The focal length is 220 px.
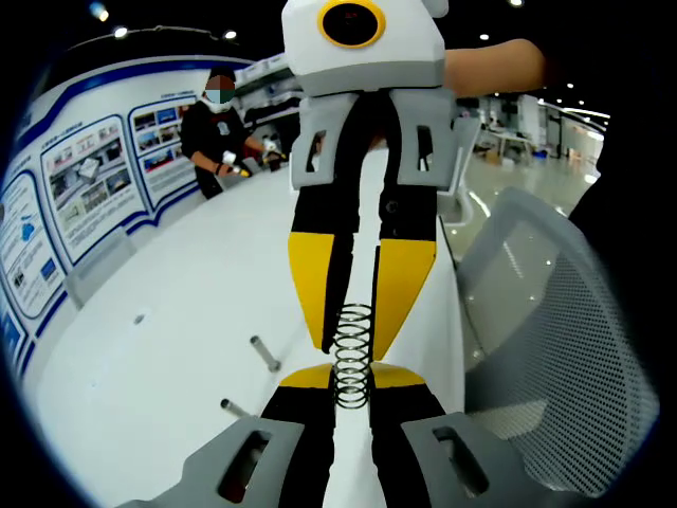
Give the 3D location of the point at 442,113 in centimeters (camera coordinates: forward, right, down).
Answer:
(8.1, 4.6, -6.8)

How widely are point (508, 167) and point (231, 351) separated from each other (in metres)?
4.701

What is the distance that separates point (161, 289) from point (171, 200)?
6.580ft

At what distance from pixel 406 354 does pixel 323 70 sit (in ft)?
0.875

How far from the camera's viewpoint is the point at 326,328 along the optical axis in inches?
3.40

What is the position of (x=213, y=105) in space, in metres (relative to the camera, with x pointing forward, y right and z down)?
(1.036, -0.871, -1.024)

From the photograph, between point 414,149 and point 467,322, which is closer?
point 414,149

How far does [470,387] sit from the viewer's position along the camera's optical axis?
0.691 ft

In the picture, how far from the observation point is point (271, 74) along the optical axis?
1.748 meters

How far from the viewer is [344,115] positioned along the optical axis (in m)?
0.097

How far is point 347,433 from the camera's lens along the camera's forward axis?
0.168 m

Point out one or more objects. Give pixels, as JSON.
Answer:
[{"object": "spring", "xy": [351, 355]}]

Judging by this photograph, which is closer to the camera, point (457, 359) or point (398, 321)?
point (398, 321)

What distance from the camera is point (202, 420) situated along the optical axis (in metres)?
0.174

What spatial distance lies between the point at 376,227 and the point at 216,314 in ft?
1.219

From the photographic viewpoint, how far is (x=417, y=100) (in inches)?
3.36

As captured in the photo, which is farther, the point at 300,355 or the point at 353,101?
the point at 300,355

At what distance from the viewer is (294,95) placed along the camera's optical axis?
1.878 meters
